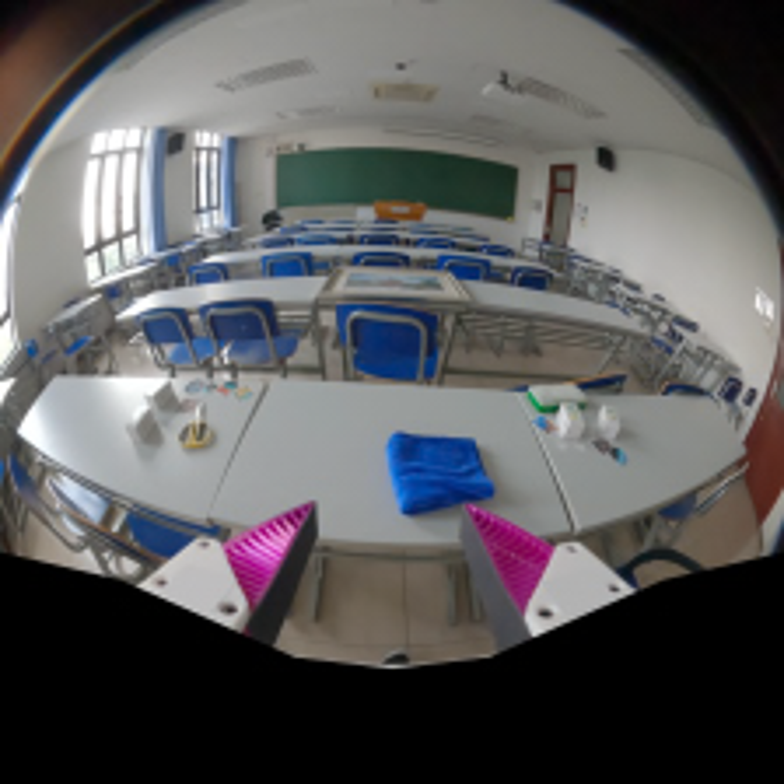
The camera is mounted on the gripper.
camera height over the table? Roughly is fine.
The camera is at 0.42 m.
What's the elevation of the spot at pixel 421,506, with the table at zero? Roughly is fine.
It's 0.02 m up.
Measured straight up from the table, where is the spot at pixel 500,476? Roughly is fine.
It's 0.00 m up.
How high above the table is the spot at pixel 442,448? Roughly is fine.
Its height is 0.02 m.
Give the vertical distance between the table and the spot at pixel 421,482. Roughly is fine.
It's 0.04 m up.
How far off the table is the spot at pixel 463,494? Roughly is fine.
Its height is 0.03 m.
